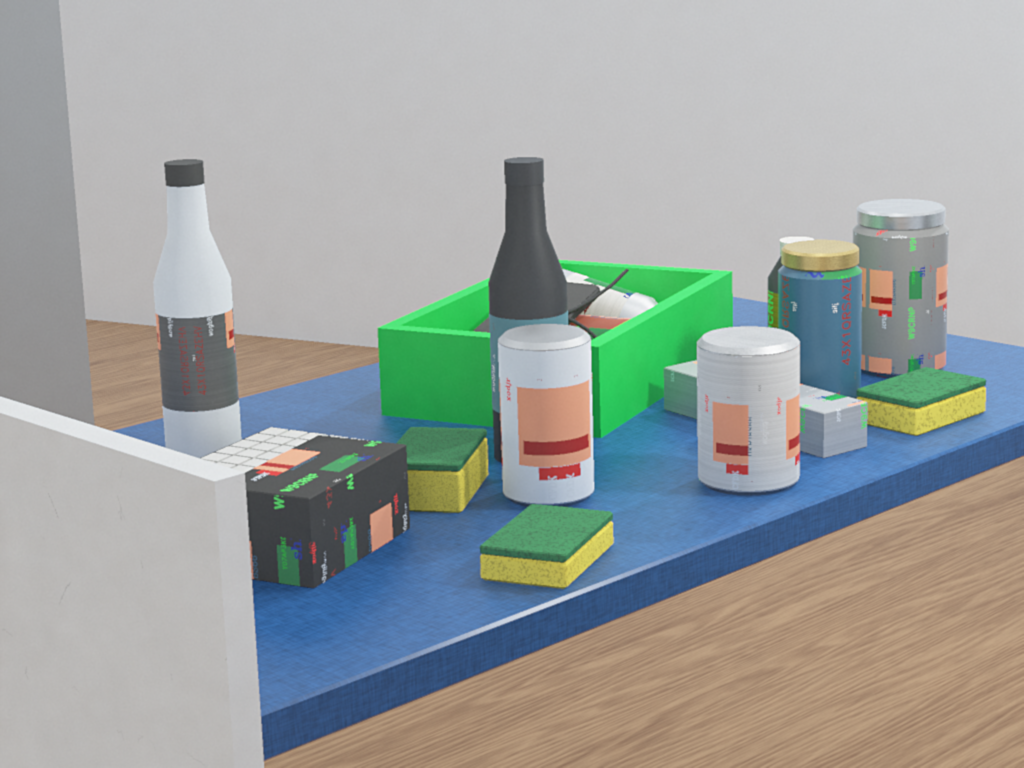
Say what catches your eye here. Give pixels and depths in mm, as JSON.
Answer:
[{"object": "sponge", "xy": [444, 467], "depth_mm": 1530}, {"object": "jar", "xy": [823, 312], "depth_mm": 1707}]

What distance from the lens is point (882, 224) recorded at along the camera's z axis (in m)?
1.83

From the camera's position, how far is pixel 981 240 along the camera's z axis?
4119 mm

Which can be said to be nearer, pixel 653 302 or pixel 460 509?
pixel 460 509

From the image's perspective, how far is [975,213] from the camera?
411.2cm

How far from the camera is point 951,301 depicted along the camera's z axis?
13.701ft

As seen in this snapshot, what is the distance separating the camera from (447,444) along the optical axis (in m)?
1.58

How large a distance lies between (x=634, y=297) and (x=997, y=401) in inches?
13.59

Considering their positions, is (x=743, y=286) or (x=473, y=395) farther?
(x=743, y=286)

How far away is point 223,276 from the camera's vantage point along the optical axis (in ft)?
5.47

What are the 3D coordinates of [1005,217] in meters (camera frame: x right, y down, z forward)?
(0.936, -0.316, 4.087)

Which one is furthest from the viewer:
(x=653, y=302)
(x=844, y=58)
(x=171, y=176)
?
(x=844, y=58)

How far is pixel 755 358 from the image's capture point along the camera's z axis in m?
1.53

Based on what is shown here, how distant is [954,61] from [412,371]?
2.53m

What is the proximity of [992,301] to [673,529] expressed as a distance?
2782 millimetres

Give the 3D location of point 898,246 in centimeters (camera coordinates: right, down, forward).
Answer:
(32.7, -11.6, 182.5)

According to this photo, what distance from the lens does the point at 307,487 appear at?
1.40 metres

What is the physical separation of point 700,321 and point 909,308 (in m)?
0.18
